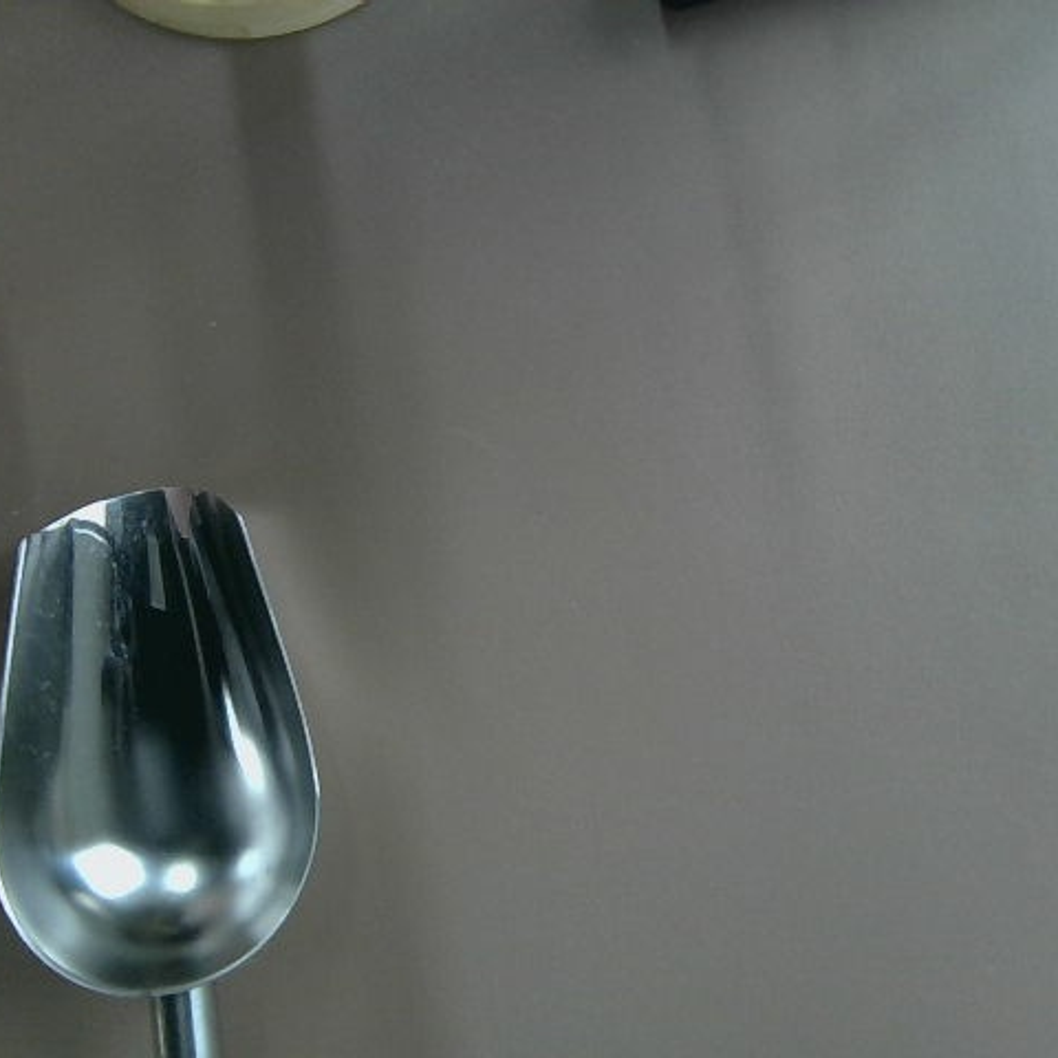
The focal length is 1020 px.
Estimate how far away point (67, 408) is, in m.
0.33
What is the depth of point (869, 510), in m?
0.33
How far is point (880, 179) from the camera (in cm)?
32.4
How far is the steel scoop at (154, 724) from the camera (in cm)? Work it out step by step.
Real span ~ 15.1 cm
Opposite edges: (154, 490), (154, 1006)
Span in pixels = 1006 - 490 = 516 px
Distance from the camera = focal length * real span / span in pixels = 1020 * 15.1 / 516 = 29.8 cm
